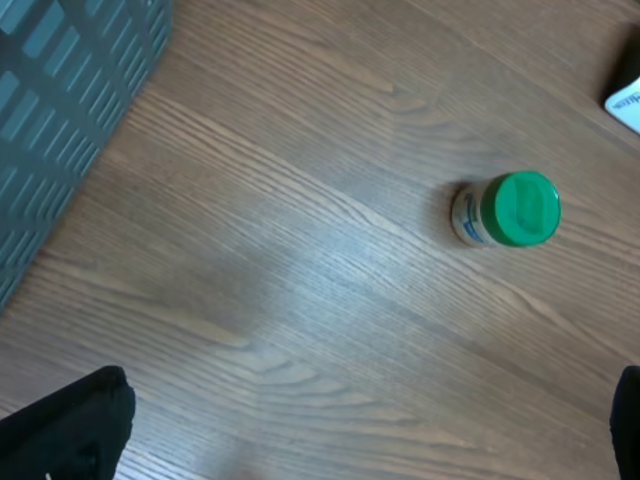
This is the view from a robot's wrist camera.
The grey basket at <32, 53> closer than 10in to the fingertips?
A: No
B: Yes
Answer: B: Yes
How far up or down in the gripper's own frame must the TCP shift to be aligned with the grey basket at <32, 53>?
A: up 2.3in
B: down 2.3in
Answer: A: up 2.3in
